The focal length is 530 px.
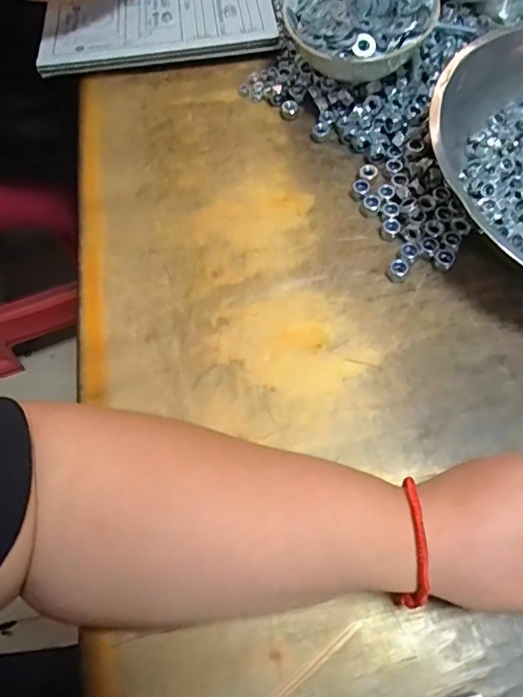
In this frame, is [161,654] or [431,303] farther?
[431,303]

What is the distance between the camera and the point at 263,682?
0.315 m

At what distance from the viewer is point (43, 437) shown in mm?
284

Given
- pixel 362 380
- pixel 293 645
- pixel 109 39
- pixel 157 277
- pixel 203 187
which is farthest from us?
pixel 109 39

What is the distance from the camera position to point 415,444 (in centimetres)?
35.7

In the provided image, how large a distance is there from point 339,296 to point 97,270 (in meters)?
0.194

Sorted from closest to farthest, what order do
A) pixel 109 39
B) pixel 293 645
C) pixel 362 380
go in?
1. pixel 293 645
2. pixel 362 380
3. pixel 109 39

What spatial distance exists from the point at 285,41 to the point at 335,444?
39.8cm

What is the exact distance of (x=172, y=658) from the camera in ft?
1.054

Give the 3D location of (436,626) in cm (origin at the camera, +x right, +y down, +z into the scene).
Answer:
(10.1, 15.9, 31.8)

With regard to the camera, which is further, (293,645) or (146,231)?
(146,231)

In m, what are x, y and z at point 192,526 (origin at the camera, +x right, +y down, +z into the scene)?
(-0.034, 0.087, 0.272)

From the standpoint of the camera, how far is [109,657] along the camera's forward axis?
0.323 metres

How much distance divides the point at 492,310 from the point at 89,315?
0.303 m

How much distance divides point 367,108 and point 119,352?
0.305 meters

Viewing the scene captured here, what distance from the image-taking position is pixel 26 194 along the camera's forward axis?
832 mm

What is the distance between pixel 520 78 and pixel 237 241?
28.0cm

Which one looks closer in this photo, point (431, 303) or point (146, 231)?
point (431, 303)

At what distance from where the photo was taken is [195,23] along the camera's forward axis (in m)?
0.524

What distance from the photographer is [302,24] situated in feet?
1.428

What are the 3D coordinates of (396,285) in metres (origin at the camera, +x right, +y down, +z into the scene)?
(0.105, -0.049, 0.406)

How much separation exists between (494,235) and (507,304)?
5.2 cm

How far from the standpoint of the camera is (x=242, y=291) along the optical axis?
41.3 centimetres
